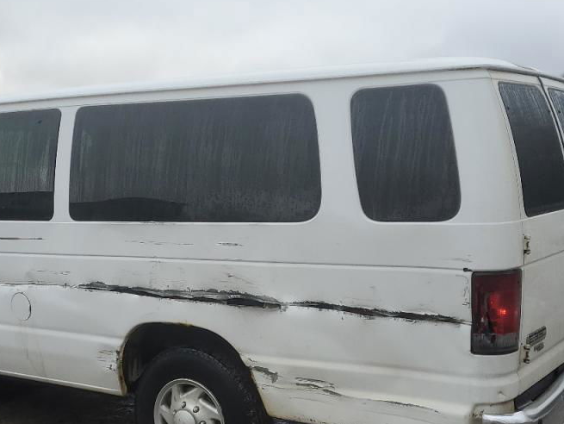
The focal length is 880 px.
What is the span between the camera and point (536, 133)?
444 cm

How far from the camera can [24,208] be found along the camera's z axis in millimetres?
5192

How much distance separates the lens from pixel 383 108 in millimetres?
4148

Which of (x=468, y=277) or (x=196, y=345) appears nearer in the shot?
(x=468, y=277)

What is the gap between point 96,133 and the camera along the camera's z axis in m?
4.96

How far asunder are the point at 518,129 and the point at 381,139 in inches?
24.7

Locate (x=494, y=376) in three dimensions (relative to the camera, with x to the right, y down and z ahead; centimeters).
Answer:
(92, 72, 390)

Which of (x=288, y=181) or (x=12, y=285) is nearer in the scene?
(x=288, y=181)

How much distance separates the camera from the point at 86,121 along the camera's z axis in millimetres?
5019

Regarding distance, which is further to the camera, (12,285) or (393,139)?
(12,285)

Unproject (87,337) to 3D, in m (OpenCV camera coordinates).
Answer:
(-1.12, 0.72, 4.97)

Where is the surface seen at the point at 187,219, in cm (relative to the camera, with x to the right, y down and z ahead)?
(-49, 4, 460)

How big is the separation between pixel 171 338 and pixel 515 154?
6.73ft

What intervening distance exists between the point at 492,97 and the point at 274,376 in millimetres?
1658

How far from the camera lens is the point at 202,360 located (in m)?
4.55

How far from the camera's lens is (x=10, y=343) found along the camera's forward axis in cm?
529

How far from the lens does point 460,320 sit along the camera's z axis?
3896mm

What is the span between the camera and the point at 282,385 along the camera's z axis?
4.36 metres

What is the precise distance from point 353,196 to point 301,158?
0.35 meters

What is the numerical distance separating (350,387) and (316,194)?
929mm

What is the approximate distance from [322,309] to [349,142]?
79 cm
